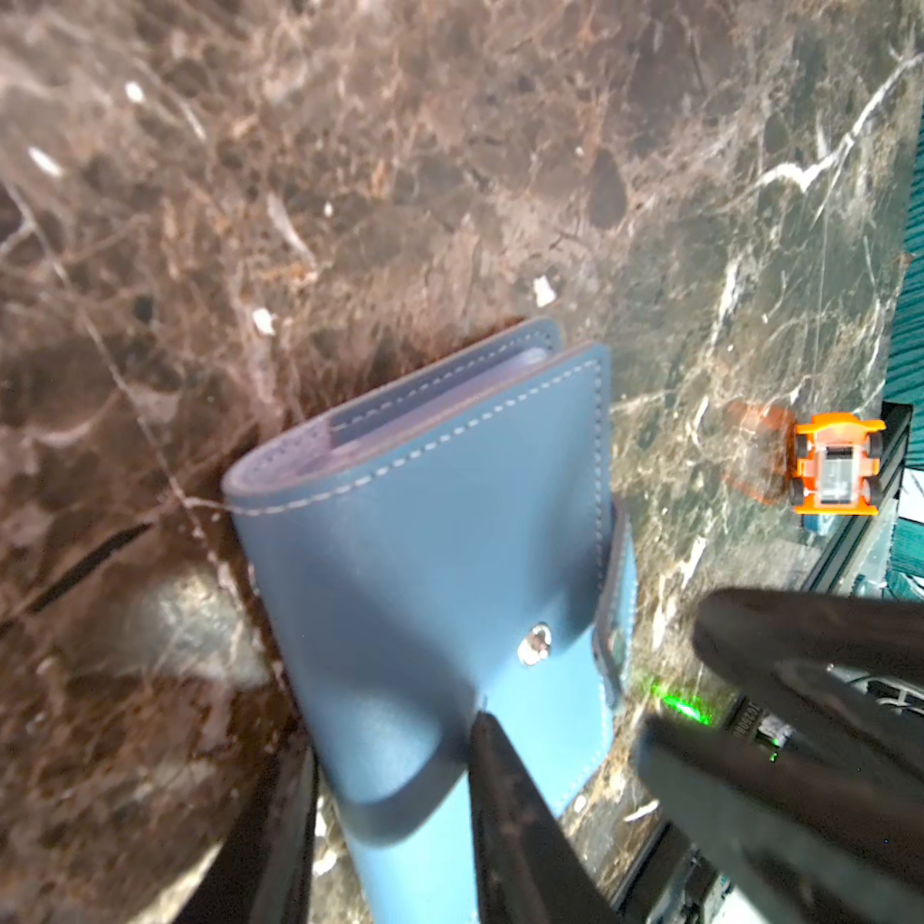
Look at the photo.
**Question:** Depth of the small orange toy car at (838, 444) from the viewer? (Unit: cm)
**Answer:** 22.5 centimeters, roughly.

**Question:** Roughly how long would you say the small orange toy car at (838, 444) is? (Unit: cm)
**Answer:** 4.5 centimeters or so.

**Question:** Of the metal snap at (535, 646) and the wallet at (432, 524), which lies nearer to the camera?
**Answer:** The wallet is the nearer one.

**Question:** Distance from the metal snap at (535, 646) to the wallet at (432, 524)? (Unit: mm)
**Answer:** Best guess: 44 millimeters.

